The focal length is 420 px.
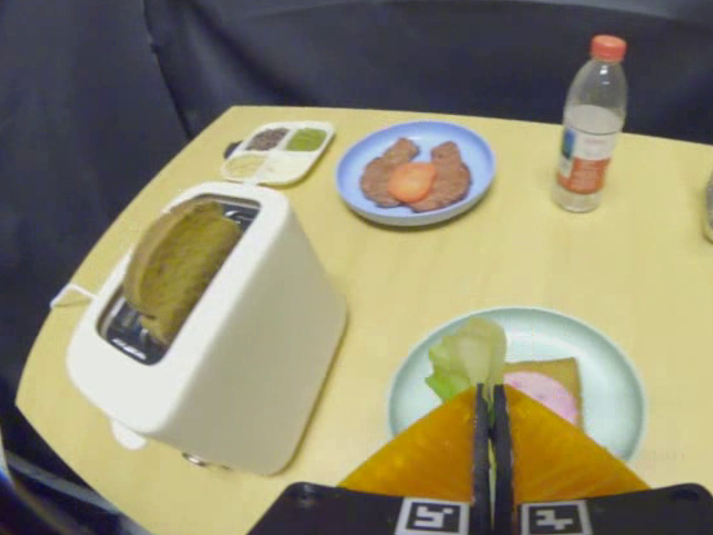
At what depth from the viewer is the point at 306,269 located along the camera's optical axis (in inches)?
12.32

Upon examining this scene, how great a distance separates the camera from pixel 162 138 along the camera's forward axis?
92.9 centimetres

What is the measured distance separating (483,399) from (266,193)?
222mm

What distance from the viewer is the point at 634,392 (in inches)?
10.32

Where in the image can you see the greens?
[468, 357]

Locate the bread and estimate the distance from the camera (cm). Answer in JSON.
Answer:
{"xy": [553, 387], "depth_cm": 29.3}

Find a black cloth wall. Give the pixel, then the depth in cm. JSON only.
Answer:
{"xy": [491, 21], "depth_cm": 56.2}

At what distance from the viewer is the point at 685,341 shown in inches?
11.76

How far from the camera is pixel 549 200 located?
45.3cm

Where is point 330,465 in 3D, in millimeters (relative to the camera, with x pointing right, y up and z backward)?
(-40, -197, -326)

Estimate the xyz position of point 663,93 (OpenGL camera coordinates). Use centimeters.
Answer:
(52.4, 35.2, -52.4)

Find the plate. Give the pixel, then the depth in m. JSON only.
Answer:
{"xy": [614, 383], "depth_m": 0.283}

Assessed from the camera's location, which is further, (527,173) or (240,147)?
(240,147)

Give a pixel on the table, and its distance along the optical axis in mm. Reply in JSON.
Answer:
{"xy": [594, 266], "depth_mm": 382}

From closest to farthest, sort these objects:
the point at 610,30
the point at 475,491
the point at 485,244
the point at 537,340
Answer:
the point at 475,491 < the point at 537,340 < the point at 485,244 < the point at 610,30

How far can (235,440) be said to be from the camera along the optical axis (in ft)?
0.836

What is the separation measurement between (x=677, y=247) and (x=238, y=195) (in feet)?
1.471

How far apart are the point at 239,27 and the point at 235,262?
2.487ft

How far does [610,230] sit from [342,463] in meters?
0.398

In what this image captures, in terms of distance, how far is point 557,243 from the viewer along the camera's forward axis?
411 mm

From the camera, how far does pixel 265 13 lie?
27.02 inches

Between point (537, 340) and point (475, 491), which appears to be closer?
point (475, 491)
